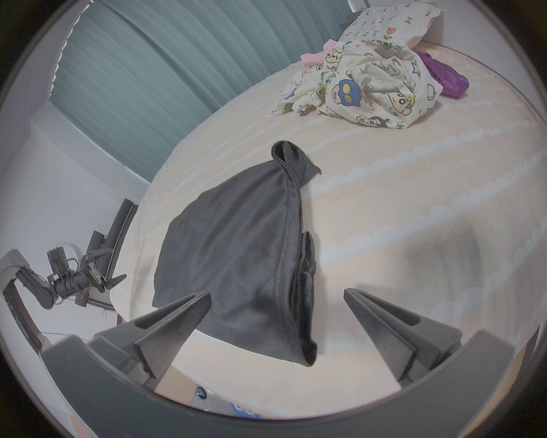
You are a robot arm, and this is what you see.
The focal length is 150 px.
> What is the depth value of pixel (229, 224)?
0.193 m
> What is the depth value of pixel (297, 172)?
0.178 m
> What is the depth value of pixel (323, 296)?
0.114 m
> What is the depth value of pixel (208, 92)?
1.076 m
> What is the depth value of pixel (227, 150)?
0.369 m
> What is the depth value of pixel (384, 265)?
0.099 m
